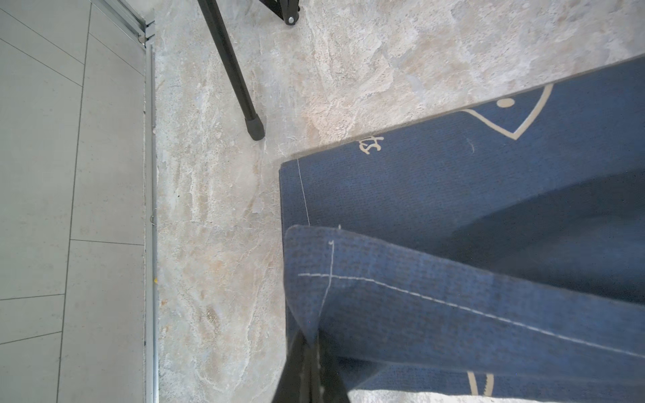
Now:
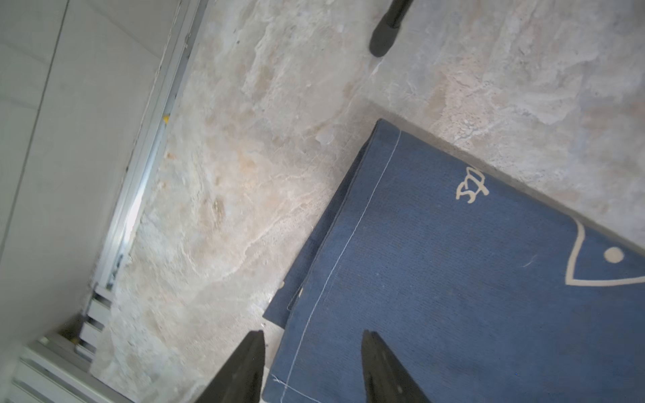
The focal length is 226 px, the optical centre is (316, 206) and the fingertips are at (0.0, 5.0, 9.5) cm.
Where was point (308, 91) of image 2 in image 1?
[232, 188]
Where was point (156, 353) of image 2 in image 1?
out of view
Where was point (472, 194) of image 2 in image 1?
[374, 144]
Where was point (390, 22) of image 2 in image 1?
[249, 118]
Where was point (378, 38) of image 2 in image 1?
[251, 130]
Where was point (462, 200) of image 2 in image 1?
[373, 152]
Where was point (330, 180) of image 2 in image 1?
[278, 231]
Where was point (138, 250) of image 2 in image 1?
out of view
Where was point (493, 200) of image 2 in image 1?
[391, 137]
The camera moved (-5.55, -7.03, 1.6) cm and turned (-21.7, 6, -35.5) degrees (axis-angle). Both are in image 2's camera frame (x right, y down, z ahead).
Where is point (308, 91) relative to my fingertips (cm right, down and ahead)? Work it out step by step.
Match in image 1: (232, 188)
Lens distortion: small, but non-square pixels can throw off triangulation
Depth ≈ 20.0 cm
Right of the camera ≈ -0.7 cm
Down from the camera ≈ -9.6 cm
Offset = (right, down, depth) - fingertips = (-0.7, -9.6, 20.0) - (0.0, 5.0, 9.5) = (-0.7, -14.6, 10.5) cm
Would closing now pinch that exact spot? no
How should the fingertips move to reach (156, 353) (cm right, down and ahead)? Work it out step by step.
Match in image 1: out of view, so can't triangulate
Depth ≈ 23.3 cm
Right of the camera ≈ -16.6 cm
Down from the camera ≈ 14.2 cm
Offset = (right, down, depth) - fingertips = (-16.6, 14.2, 23.3) - (0.0, 5.0, 9.5) = (-16.6, 9.2, 13.8) cm
Would closing now pinch that exact spot? no
